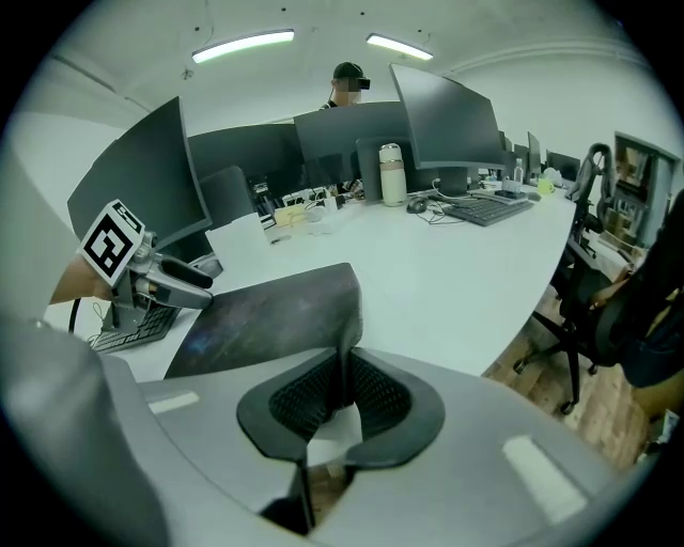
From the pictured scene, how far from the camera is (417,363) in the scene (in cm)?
7.7

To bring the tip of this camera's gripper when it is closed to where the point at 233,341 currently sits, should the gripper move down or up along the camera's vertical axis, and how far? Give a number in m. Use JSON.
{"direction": "down", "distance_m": 0.023}

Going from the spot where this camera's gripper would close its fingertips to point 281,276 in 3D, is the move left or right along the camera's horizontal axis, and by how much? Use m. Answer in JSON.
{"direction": "left", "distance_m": 0.099}

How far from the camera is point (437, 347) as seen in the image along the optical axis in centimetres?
11.6

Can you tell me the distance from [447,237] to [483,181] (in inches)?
39.74

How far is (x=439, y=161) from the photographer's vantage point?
0.36 metres

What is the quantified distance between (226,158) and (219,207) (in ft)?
0.96

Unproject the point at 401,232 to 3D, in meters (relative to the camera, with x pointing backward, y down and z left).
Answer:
(-0.327, -0.082, -0.123)

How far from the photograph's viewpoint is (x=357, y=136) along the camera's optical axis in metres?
0.62

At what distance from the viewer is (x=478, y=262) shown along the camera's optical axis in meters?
0.19

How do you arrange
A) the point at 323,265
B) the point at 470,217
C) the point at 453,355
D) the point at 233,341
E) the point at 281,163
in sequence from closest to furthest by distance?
the point at 453,355
the point at 233,341
the point at 323,265
the point at 470,217
the point at 281,163

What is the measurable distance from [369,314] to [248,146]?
2.705 feet

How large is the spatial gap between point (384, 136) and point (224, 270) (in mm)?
845

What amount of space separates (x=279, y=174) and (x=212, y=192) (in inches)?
15.35

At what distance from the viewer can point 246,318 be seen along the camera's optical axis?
0.552 feet

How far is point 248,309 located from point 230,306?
3.9cm

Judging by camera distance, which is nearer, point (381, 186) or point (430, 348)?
point (430, 348)

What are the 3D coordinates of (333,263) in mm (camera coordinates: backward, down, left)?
(-269, -13, 16)

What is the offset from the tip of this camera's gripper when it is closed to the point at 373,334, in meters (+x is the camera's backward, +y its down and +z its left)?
(-0.035, 0.006, -0.035)

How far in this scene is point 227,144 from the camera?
47.5cm

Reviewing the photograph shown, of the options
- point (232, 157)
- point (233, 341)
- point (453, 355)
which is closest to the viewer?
point (453, 355)

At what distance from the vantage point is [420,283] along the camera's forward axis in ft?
0.61

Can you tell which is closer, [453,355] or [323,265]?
[453,355]

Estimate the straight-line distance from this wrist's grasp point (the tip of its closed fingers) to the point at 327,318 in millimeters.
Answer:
46

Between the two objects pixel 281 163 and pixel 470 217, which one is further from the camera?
pixel 281 163

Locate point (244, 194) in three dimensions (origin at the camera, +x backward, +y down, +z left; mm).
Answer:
(-437, -241, 315)

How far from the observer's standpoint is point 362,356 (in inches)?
3.59
